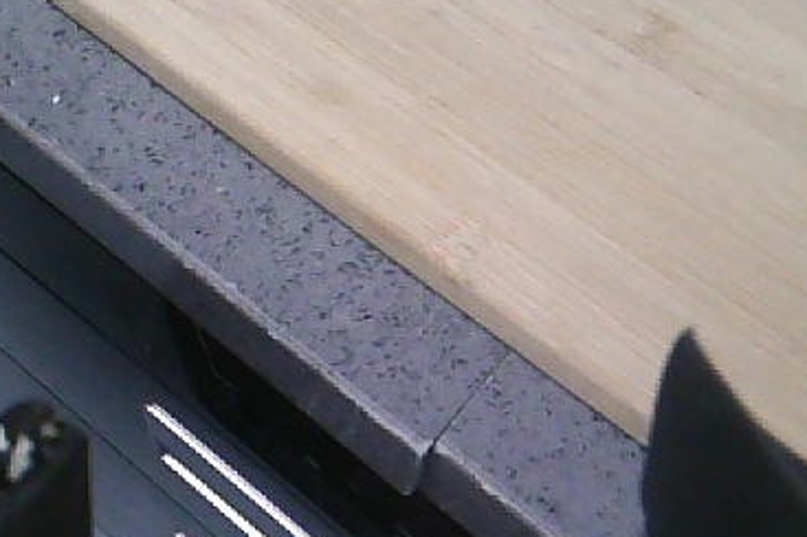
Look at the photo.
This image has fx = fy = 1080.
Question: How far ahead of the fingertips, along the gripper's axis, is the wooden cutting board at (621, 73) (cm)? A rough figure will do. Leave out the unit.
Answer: 25

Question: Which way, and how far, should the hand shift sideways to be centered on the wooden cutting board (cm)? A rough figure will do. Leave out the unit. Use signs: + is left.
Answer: -9

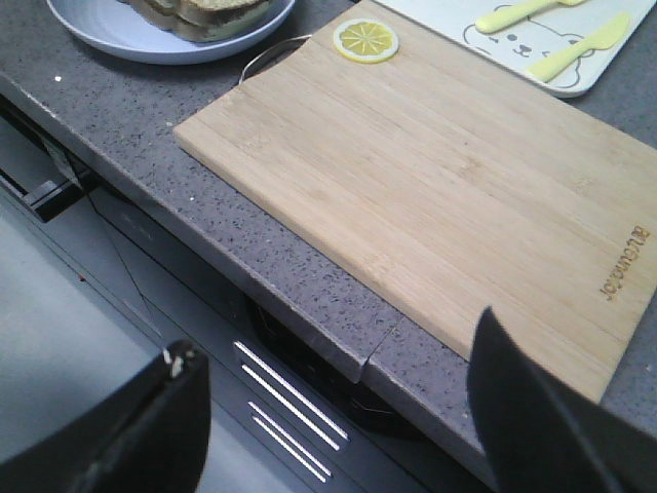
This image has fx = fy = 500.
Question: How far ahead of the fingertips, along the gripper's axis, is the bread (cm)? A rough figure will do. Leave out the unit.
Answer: 36

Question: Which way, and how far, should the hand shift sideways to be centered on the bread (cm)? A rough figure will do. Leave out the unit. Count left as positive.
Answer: +11

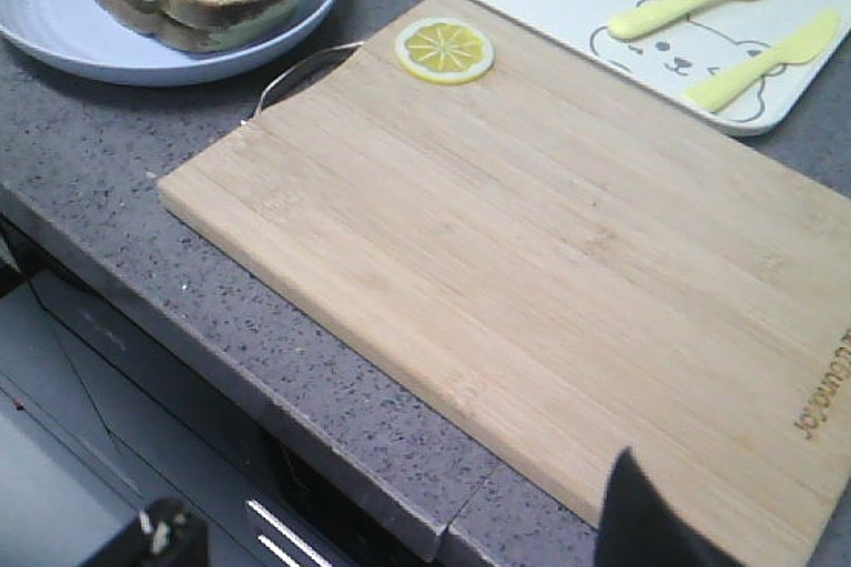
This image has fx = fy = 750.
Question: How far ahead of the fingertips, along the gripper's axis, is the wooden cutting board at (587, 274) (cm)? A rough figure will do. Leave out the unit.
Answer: 25

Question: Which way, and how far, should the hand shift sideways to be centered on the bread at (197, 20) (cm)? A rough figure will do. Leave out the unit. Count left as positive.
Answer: +11

